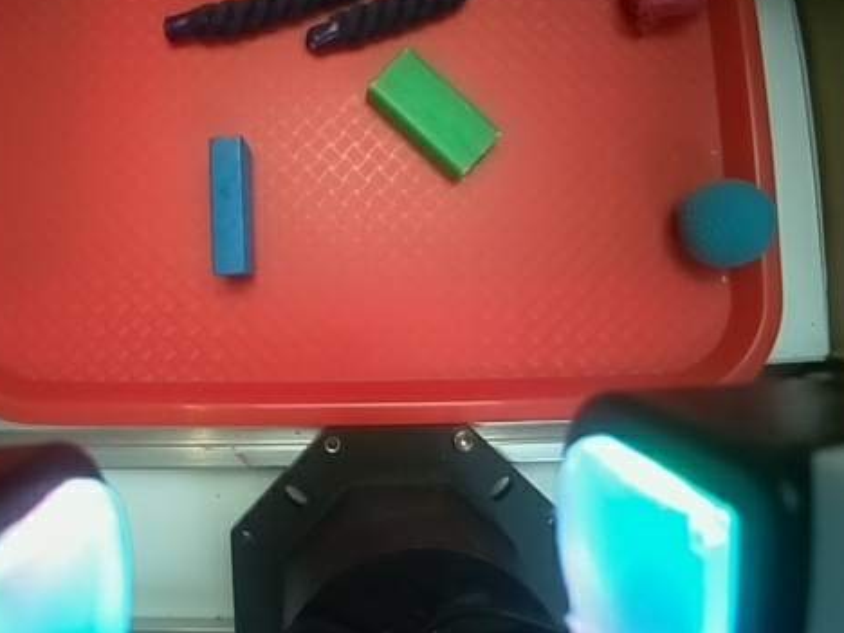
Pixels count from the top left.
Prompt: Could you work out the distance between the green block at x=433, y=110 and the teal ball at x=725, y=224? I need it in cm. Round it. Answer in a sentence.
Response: The vector from the green block at x=433, y=110 to the teal ball at x=725, y=224 has a length of 14 cm.

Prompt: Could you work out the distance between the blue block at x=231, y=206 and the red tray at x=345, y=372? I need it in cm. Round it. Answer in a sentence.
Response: The vector from the blue block at x=231, y=206 to the red tray at x=345, y=372 has a length of 9 cm.

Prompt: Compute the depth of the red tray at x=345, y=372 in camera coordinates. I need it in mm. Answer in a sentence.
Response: Measured from the camera, the red tray at x=345, y=372 is 284 mm away.

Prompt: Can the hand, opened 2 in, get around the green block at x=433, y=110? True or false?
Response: True.

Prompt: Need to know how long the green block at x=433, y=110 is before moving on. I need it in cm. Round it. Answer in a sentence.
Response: From one end to the other, the green block at x=433, y=110 is roughly 6 cm.

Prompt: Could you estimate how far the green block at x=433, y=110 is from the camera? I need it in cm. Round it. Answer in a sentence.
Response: Seen from the camera, the green block at x=433, y=110 lies at a depth of 28 cm.

